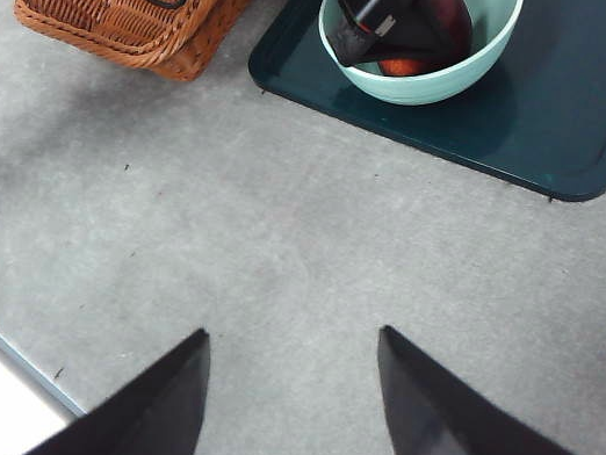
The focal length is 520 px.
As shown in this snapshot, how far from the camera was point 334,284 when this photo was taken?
32.0 centimetres

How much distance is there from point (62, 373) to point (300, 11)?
1.051 ft

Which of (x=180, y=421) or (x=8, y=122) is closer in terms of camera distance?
(x=180, y=421)

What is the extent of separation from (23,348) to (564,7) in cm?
43.5

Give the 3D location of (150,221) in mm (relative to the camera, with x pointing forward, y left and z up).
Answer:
(380, 111, 5)

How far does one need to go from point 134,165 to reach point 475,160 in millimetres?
252

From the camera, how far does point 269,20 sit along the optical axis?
16.76 inches

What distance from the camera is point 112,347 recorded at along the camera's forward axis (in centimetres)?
34.7

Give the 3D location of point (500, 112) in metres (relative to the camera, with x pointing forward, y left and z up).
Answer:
(0.331, -0.124, 0.073)

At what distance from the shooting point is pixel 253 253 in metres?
0.344

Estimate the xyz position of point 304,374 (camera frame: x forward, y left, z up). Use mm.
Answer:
(304, -1, -85)

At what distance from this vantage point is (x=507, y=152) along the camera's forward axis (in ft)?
1.045

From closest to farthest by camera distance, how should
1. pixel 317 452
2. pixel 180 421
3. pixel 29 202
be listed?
pixel 180 421 → pixel 317 452 → pixel 29 202

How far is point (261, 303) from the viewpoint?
0.328 meters

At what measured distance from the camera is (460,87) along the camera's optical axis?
310mm

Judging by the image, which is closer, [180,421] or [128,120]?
[180,421]

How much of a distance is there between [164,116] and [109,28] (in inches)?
4.83

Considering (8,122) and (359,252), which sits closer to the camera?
(359,252)

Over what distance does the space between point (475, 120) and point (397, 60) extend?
0.207 ft

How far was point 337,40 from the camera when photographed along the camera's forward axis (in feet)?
1.004

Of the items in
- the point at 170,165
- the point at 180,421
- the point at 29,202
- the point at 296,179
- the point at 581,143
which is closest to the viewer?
the point at 180,421

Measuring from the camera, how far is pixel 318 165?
1.174 feet

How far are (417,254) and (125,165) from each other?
237 millimetres
